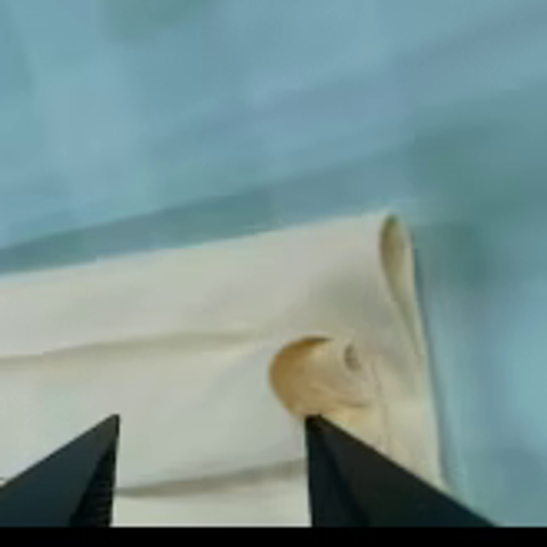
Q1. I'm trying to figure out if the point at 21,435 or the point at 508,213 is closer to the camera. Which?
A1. the point at 508,213

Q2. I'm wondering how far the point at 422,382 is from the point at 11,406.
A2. approx. 0.19 m

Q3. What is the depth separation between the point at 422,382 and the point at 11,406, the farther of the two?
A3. approx. 0.12 m

